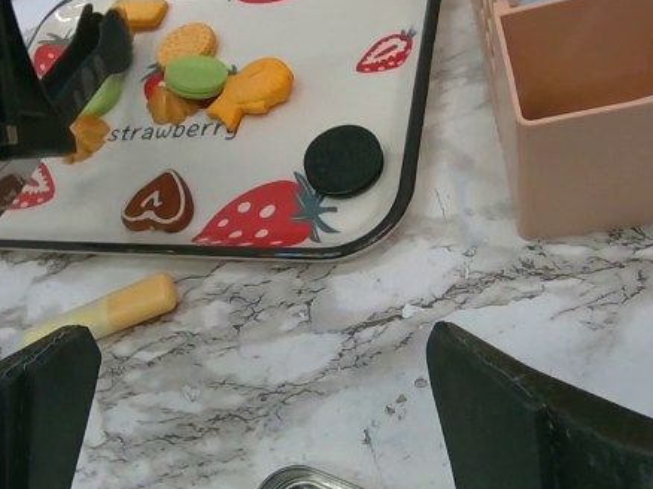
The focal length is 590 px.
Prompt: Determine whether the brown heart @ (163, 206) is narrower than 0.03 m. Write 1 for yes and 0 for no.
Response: 0

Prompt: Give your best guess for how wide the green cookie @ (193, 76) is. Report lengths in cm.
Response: Roughly 4.4 cm.

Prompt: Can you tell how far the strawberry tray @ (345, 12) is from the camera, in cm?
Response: Roughly 40.9 cm.

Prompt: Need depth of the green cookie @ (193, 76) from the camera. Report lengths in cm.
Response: Roughly 40.5 cm.

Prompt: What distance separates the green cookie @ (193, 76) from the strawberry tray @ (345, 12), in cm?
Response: My estimate is 11.6 cm.

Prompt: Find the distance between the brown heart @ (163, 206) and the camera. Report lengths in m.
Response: Depth: 0.365 m.

